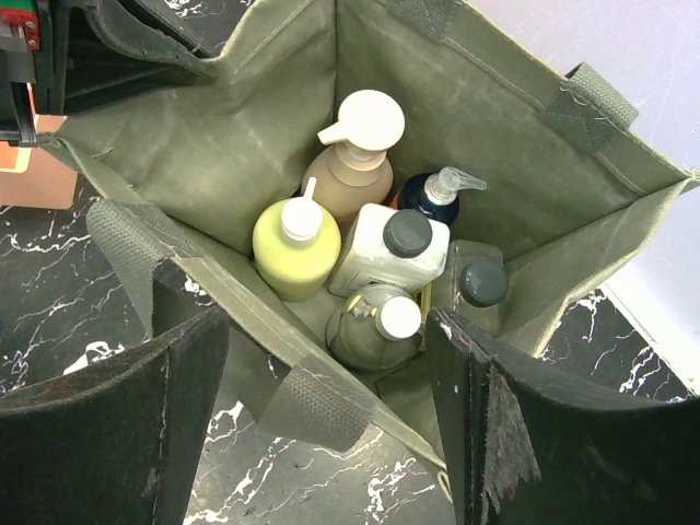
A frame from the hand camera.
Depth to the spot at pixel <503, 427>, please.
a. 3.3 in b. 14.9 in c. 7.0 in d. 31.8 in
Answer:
a
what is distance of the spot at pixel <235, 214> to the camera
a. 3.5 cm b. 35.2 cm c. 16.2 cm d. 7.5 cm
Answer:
b
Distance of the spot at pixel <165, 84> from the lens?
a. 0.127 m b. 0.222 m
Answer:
b
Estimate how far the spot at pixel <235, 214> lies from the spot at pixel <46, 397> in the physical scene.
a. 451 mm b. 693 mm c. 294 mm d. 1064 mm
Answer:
c
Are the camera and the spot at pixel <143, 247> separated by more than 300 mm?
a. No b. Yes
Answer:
a
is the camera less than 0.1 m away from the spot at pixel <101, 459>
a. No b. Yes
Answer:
b
